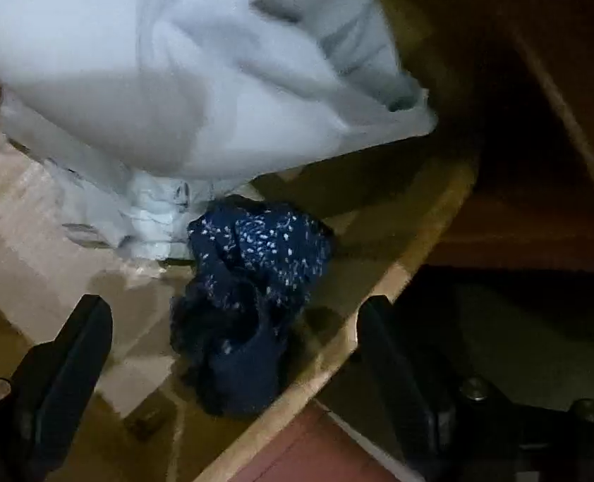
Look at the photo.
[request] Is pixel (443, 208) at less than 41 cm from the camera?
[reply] Yes.
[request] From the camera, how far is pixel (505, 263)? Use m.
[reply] 0.17 m or so.
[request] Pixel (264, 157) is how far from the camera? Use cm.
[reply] 11 cm.
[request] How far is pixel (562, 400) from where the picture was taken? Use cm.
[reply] That's 19 cm.
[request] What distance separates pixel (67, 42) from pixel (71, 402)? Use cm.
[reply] approx 8 cm
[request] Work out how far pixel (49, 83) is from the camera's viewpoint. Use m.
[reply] Somewhere near 0.09 m.
